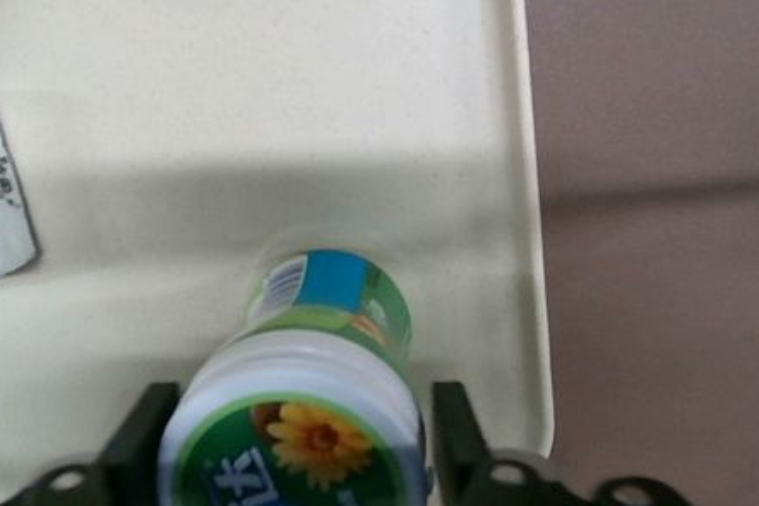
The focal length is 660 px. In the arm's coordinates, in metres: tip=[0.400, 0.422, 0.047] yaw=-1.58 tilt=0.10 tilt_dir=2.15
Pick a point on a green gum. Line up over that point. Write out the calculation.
Green gum: at (292, 487)
Where the gripper would land: (310, 406)
Offset right in the picture: about 0.001 m
Offset up in the picture: about 0.000 m
Picture right, in the arm's axes = (cos(yaw), sin(yaw)) = (cos(-1.58), sin(-1.58)) = (-0.009, -1.000)
Picture up, in the arm's axes = (-sin(yaw), cos(yaw)) = (1.000, -0.009)
Move = offset right * picture right + offset up * picture up = 0.001 * (-0.009, -1.000) + 0.000 * (1.000, -0.009) = (0.000, -0.001) m
Target = tip + move = (0.400, 0.422) + (0.000, -0.001) = (0.400, 0.421) m
Distance to move = sqrt(0.000^2 + (-0.001)^2) = 0.001 m
Lined up before the move (within 0.02 m)? 0.001 < 0.02, so yes
